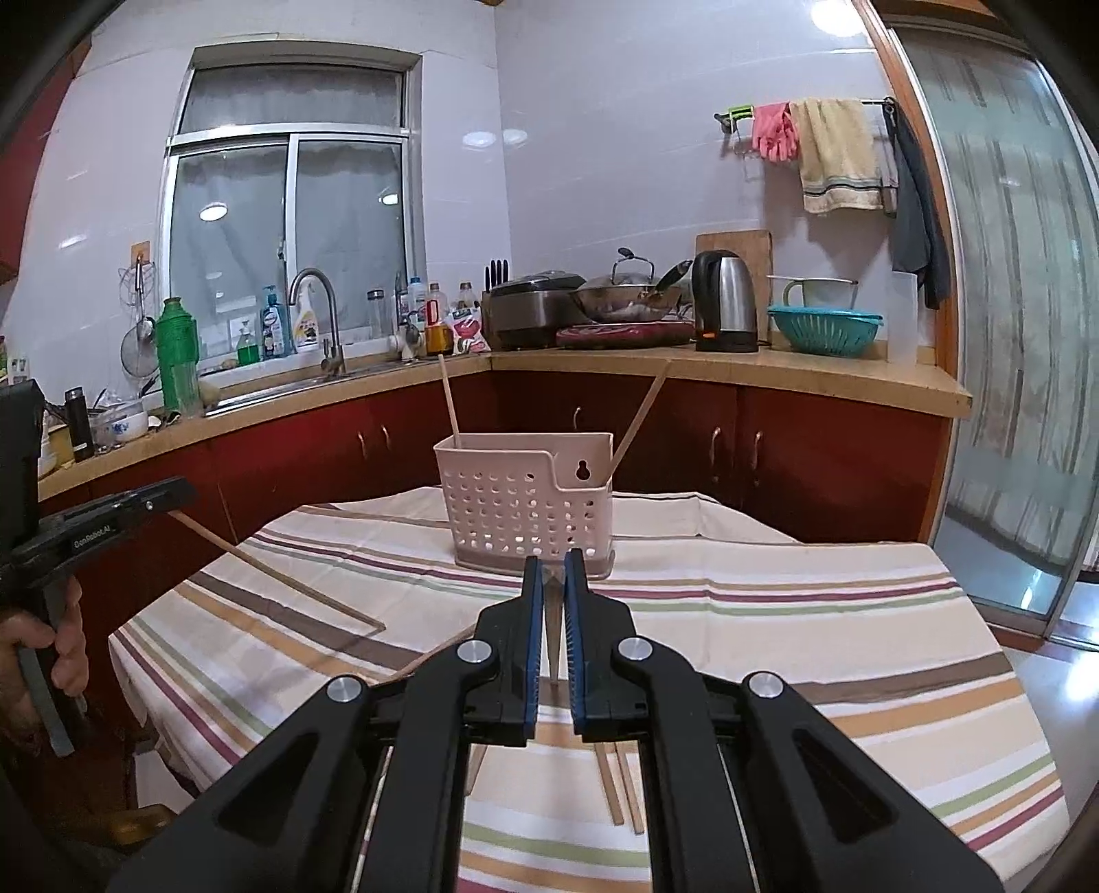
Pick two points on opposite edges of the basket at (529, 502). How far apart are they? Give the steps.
True size: about 18.4 cm
Edge pixels: (441, 485), (613, 509)
Size in pixels = sqrt((613 - 441)^2 + (509 - 485)^2) = 174 px
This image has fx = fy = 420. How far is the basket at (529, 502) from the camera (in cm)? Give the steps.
Distance = focal length * true size / size in pixels = 420 * 18.4 / 174 = 44.4 cm
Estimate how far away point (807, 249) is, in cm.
90.8
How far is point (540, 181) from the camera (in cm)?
152.1
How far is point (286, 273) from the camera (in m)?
1.226
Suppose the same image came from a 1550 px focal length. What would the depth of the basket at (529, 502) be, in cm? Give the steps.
Distance = focal length * true size / size in pixels = 1550 * 18.4 / 174 = 163.9 cm
